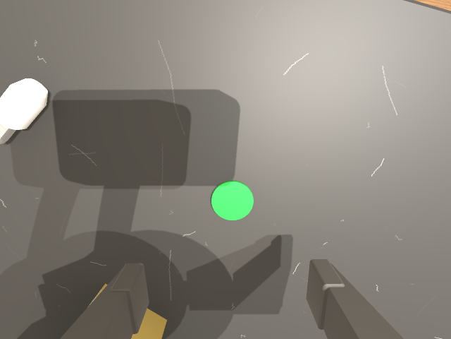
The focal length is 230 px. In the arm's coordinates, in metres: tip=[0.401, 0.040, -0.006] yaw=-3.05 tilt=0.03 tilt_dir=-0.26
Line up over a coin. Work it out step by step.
Coin: at (232, 200)
Spot straight below the gripper: (228, 241)
Error right in the picture ~ 0.002 m
Error up in the picture ~ 0.025 m
Picture right, in the arm's axes = (cos(yaw), sin(yaw)) = (cos(-3.05), sin(-3.05)) = (-0.996, -0.091)
Picture up, in the arm's axes = (-sin(yaw), cos(yaw)) = (0.091, -0.996)
Move = error right * picture right + error up * picture up = 0.002 * (-0.996, -0.091) + 0.025 * (0.091, -0.996) = (0.000, -0.025) m
Goal = tip + move = (0.401, 0.040) + (0.000, -0.025) = (0.401, 0.015) m
Length of the move = sqrt(0.000**2 + (-0.025)**2) = 0.025 m
Lined up to begin with (within 0.02 m)? 0.025 >= 0.02, so no
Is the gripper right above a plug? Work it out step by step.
Plug: at (20, 106)
Spot straight below the gripper: (228, 241)
Error right in the picture ~ -0.085 m
Error up in the picture ~ 0.072 m
Picture right, in the arm's axes = (cos(yaw), sin(yaw)) = (cos(-3.05), sin(-3.05)) = (-0.996, -0.091)
Picture up, in the arm's axes = (-sin(yaw), cos(yaw)) = (0.091, -0.996)
Move = error right * picture right + error up * picture up = -0.085 * (-0.996, -0.091) + 0.072 * (0.091, -0.996) = (0.091, -0.064) m
Goal = tip + move = (0.401, 0.040) + (0.091, -0.064) = (0.492, -0.024) m
Length of the move = sqrt(0.091**2 + (-0.064)**2) = 0.111 m
Lined up (within 0.02 m)? 0.111 >= 0.02, so no
